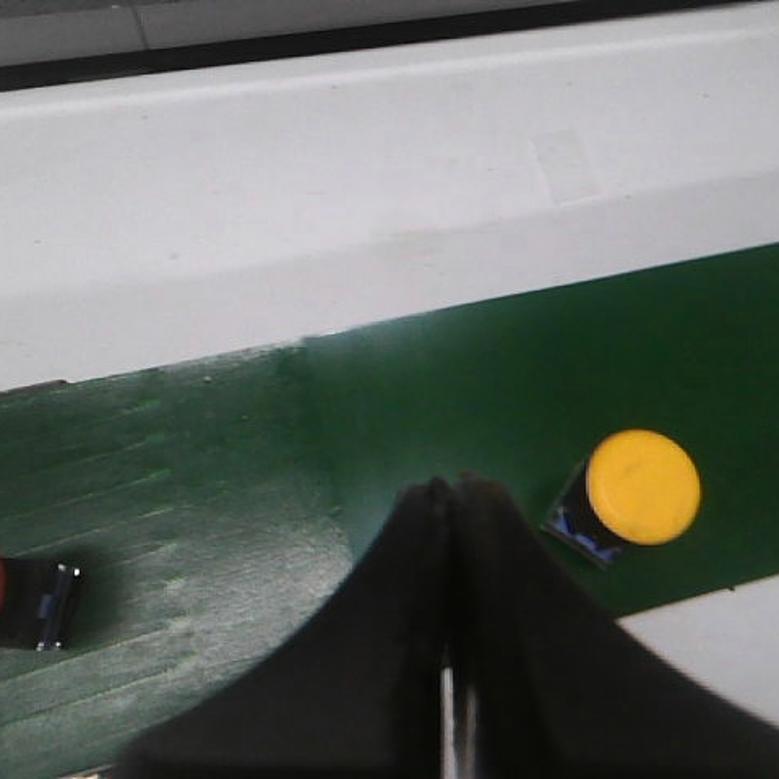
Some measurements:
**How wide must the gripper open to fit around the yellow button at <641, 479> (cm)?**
Close to 4.0 centimetres.

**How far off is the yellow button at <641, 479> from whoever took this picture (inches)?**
About 11.1 inches from the camera.

